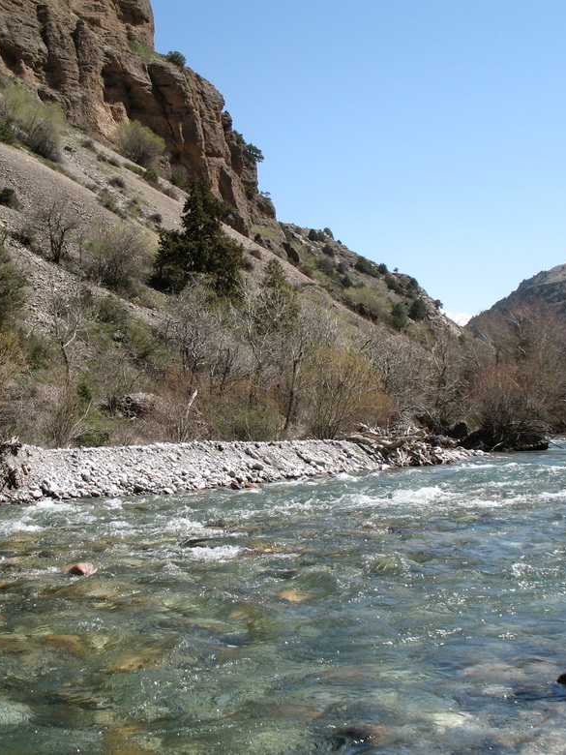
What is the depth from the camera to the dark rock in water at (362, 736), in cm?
307.4
